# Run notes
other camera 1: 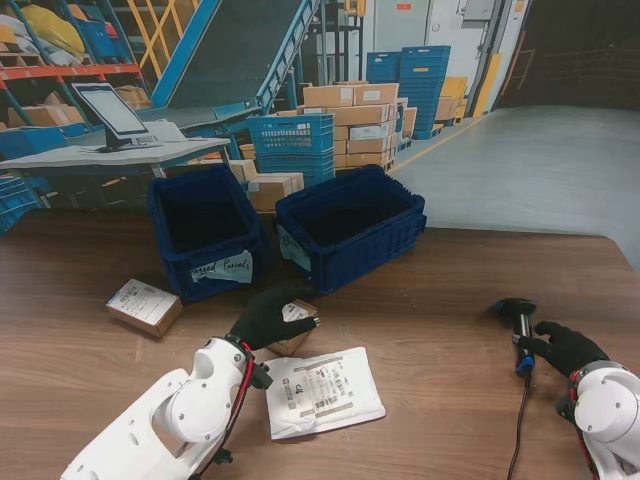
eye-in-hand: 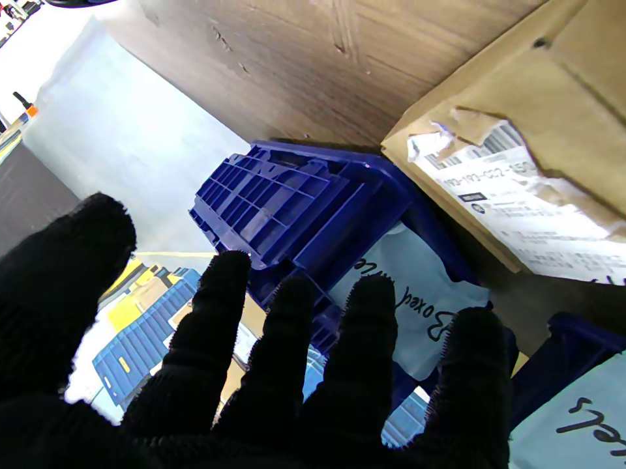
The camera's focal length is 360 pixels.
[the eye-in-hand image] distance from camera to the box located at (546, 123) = 11.8 centimeters
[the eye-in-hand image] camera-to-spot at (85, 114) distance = 76.1 centimeters
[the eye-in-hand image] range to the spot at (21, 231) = 70.5 centimeters
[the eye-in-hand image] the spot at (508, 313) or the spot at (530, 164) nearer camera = the spot at (530, 164)
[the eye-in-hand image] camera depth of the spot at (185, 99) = 71.0 centimeters
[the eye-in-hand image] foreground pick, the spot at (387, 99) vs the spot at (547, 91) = the spot at (547, 91)
